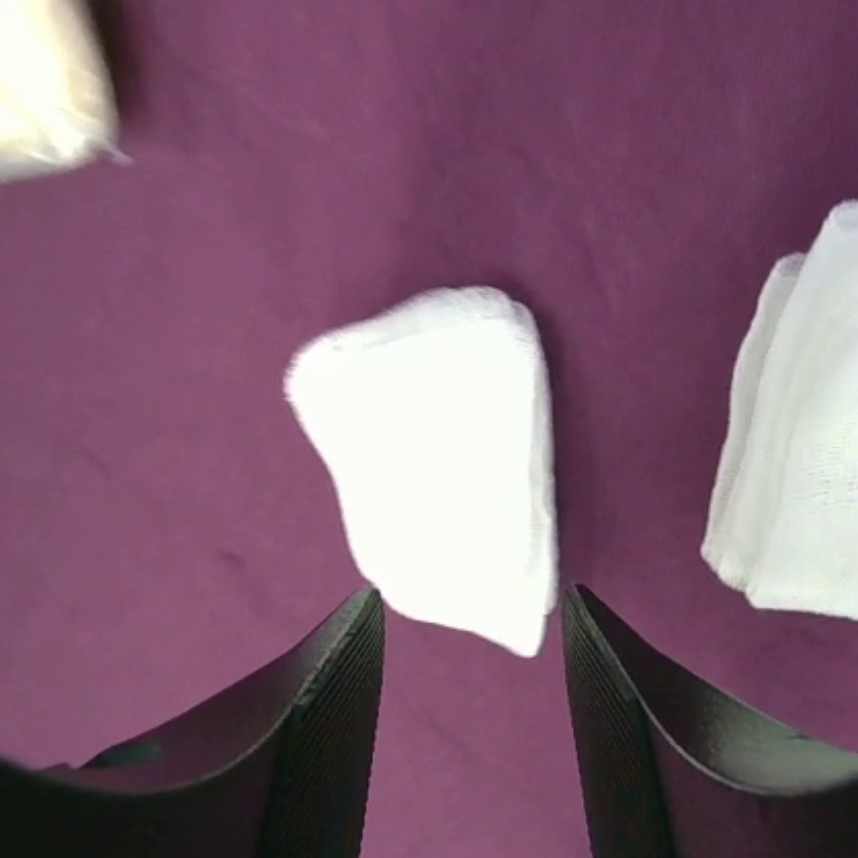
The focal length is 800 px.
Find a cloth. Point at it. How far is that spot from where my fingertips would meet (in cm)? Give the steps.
Where the fingertips would meet: at (472, 596), depth ≈ 14.9 cm
Cloth: at (420, 404), depth ≈ 16.6 cm
Ahead = object depth − fingertip depth = 16.6 − 14.9 = 1.7 cm
Right of the fingertips ≈ -1.1 cm
Down from the fingertips ≈ -3.8 cm
Total distance = √(ahead² + right² + down²) = √(1.7² + (-1.1)² + (-3.8)²) = 4.3 cm
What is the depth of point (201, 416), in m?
0.20
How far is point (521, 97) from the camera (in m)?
0.15
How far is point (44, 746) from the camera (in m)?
0.28
